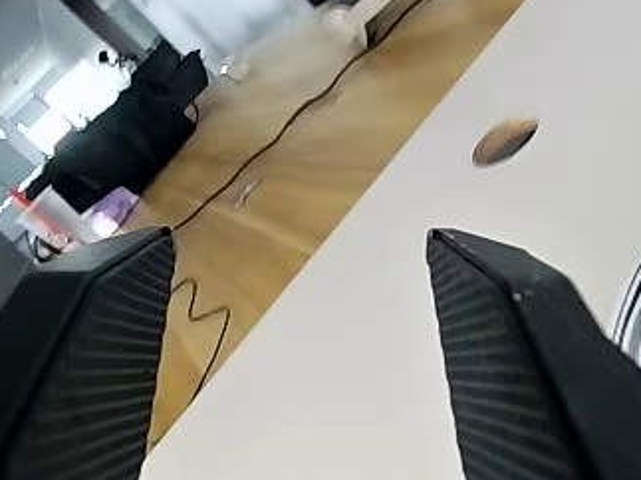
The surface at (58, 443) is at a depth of 6 centimeters.
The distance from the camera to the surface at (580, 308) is 7 centimeters.
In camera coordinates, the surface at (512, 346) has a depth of 7 centimeters.
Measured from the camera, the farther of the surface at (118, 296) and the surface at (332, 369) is the surface at (332, 369).
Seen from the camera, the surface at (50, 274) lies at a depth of 8 centimeters.
